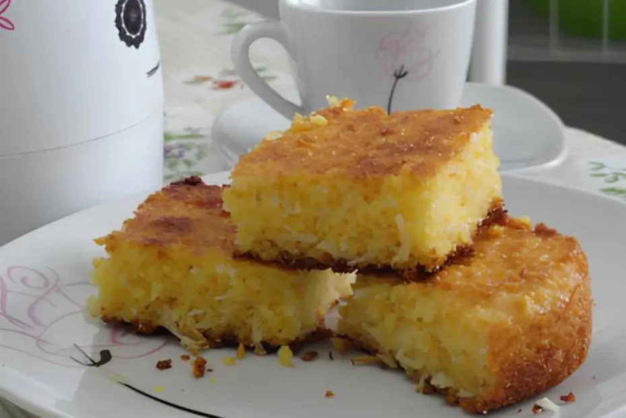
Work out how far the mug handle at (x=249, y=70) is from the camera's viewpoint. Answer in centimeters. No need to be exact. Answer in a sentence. The distance between the lens and the mug handle at (x=249, y=70) is 57 centimetres.
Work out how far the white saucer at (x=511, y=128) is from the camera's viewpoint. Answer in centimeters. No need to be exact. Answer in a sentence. The distance between the lens and the white saucer at (x=511, y=128) is 59 centimetres.
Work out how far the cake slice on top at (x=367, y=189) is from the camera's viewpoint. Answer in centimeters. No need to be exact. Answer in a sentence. The distance between the lens and the cake slice on top at (x=367, y=189) is 42 centimetres.
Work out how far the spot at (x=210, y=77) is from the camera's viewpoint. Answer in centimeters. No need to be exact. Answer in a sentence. The distance between the lens and the spot at (x=210, y=77) is 72 centimetres.
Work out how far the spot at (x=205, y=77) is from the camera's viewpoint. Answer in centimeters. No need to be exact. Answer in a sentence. The distance between the lens and the spot at (x=205, y=77) is 72 centimetres.
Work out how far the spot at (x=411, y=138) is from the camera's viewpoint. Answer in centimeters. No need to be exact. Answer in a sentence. The distance between the lens and the spot at (x=411, y=138) is 44 centimetres.
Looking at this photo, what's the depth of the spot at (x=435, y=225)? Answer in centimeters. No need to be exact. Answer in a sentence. Relative to the camera, the spot at (x=435, y=225) sits at a depth of 42 centimetres.
